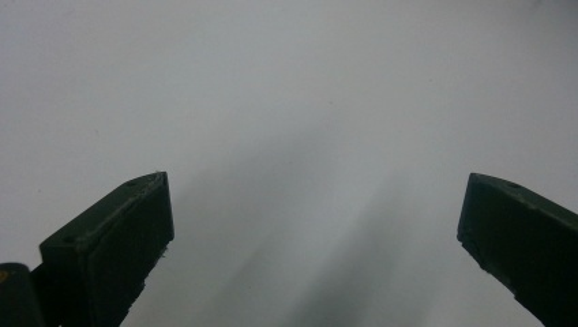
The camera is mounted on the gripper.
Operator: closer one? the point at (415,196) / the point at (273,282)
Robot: the point at (273,282)
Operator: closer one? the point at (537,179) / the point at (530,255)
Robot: the point at (530,255)
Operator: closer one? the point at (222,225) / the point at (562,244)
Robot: the point at (562,244)
